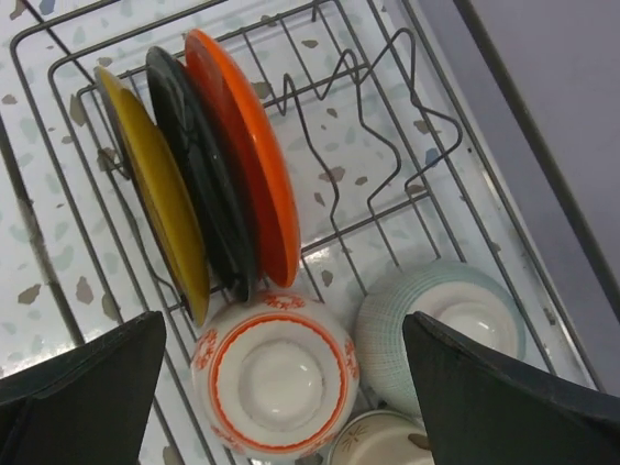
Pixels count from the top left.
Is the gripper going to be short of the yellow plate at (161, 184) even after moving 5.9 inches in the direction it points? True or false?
False.
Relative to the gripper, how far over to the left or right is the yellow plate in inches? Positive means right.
-2.0
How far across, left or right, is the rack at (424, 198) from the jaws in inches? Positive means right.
4.3
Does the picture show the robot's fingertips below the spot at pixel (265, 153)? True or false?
True.
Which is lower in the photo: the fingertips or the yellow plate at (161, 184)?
The fingertips.
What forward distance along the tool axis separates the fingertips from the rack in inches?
7.0
